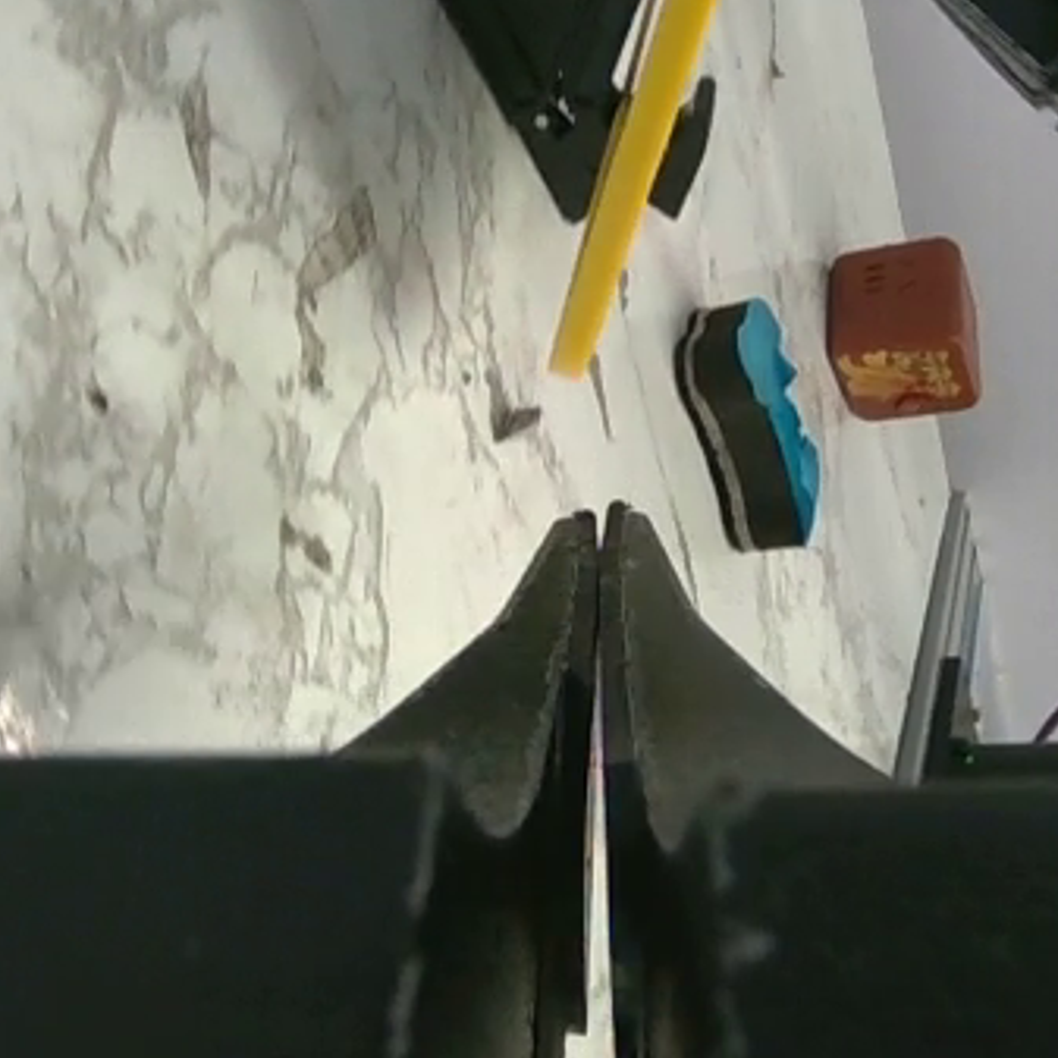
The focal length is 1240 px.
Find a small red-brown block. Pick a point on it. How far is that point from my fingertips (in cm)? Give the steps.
Where the fingertips would meet: pixel (599, 542), depth ≈ 14.9 cm
Small red-brown block: pixel (899, 302), depth ≈ 52.2 cm
Forward = object depth - fingertip depth = 52.2 - 14.9 = 37.3 cm
Right of the fingertips ≈ 12.3 cm
Down from the fingertips ≈ -5.5 cm
Total distance = sqrt(forward^2 + right^2 + down^2) = sqrt(37.3^2 + 12.3^2 + (-5.5)^2) = 39.7 cm
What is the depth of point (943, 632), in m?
0.710
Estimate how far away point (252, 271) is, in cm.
17.7
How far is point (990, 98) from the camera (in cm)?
80.4
